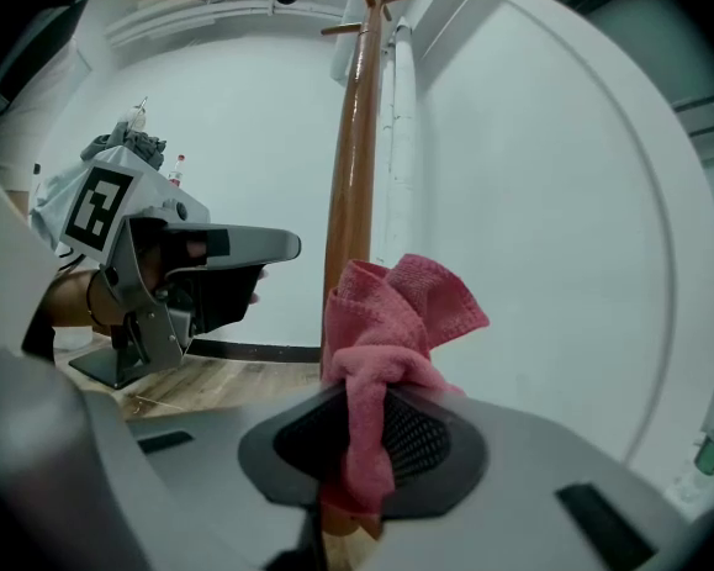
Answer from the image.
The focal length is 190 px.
Can you see whether the point at (307, 259) or the point at (290, 242) is farther from the camera?
Answer:
point at (307, 259)
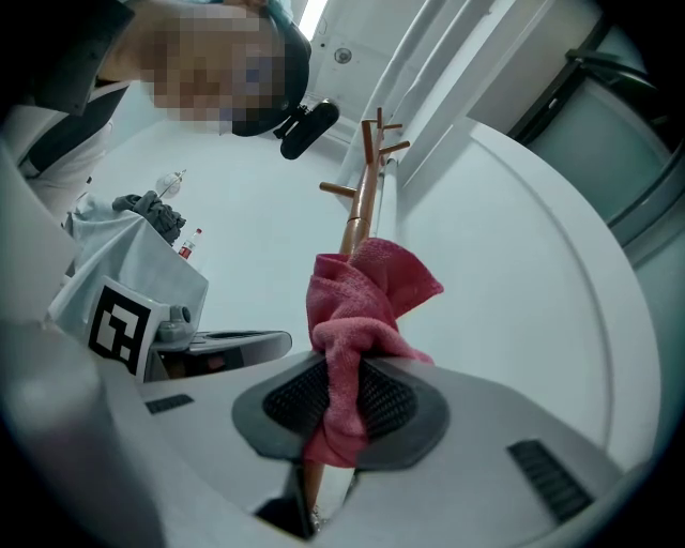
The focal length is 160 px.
Can you see whether the point at (451, 345) or the point at (273, 203) is farther from the camera?
Answer:
point at (273, 203)
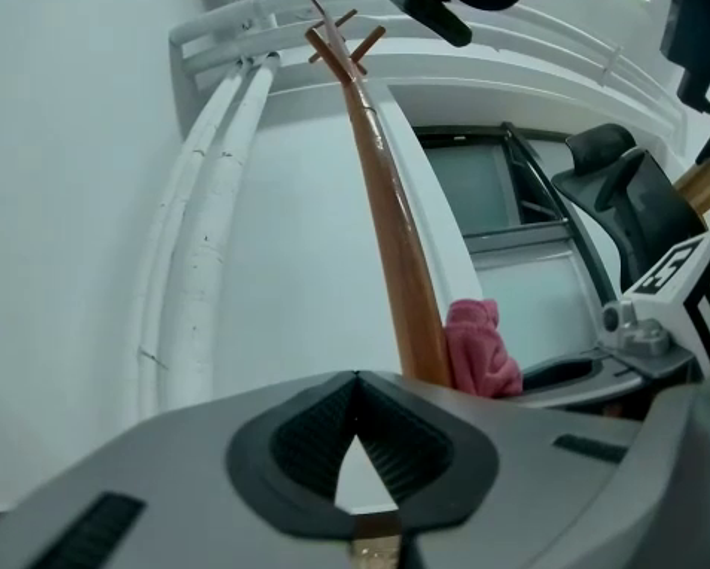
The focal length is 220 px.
Can you see whether the point at (521, 182) or the point at (243, 264) is farther from the camera?
Answer:
point at (521, 182)
